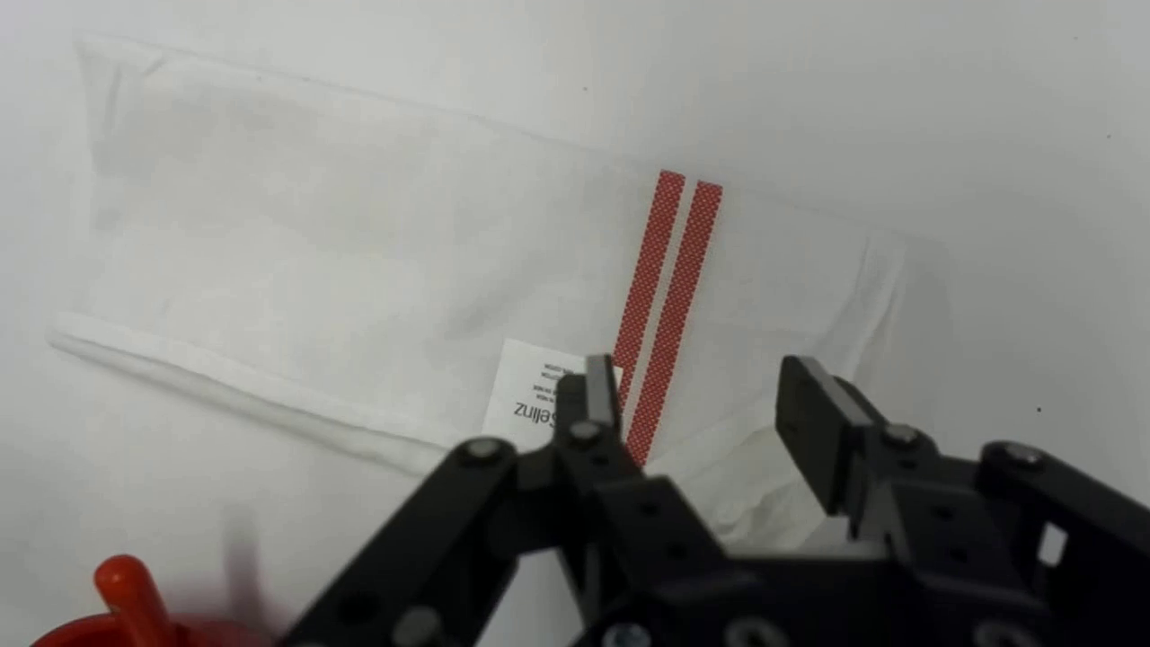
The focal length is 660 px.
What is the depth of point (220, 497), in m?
0.320
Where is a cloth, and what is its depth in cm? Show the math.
Location: (345, 234)
Endpoints: (409, 470), (500, 126)
Span in pixels = √((500 − 409)² + (470 − 126)²) = 356 px
Actual span ≈ 15.6 cm
Depth = focal length × actual span / span in pixels = 660 × 15.6 / 356 = 28.9 cm
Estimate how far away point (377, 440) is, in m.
0.300
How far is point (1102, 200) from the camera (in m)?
0.237
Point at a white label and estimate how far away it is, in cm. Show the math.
Location: (533, 365)
Endpoints: (522, 442), (546, 348)
Span in pixels = √((546 − 522)² + (442 − 348)²) = 97 px
Actual span ≈ 4.3 cm
Depth = focal length × actual span / span in pixels = 660 × 4.3 / 97 = 29.3 cm
